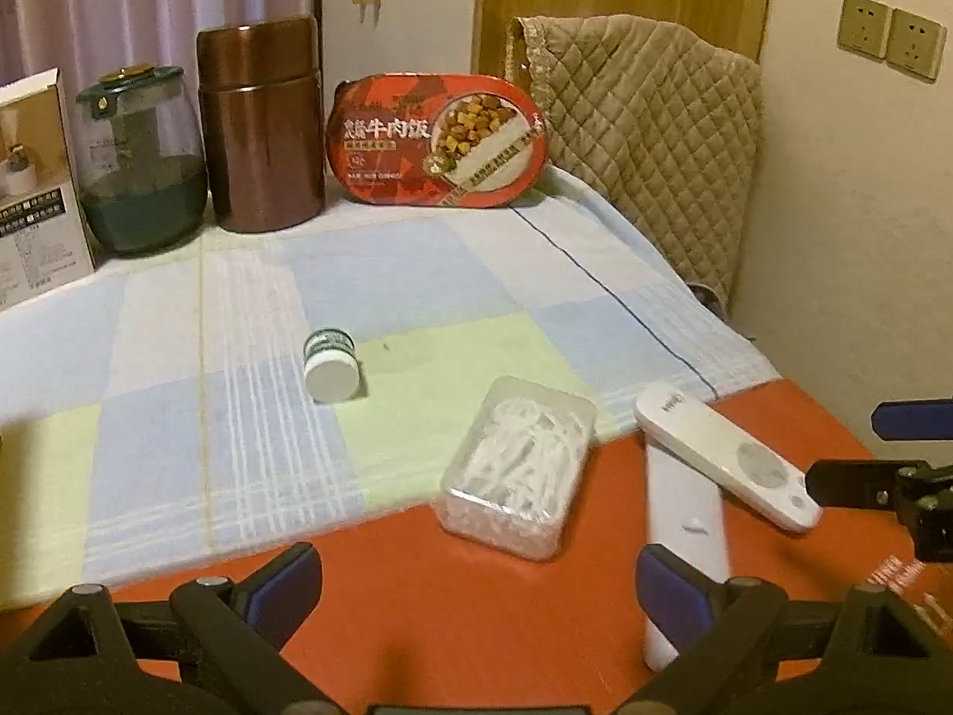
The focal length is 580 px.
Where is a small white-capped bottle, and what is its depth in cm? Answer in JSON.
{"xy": [333, 368], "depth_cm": 31.0}
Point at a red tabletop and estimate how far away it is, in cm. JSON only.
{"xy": [494, 638], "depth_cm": 22.4}
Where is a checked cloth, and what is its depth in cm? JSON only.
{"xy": [186, 384], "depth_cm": 32.6}
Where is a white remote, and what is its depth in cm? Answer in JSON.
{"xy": [726, 453], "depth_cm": 27.9}
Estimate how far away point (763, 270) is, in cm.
87.8
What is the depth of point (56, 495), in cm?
25.1
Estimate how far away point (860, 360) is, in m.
0.752
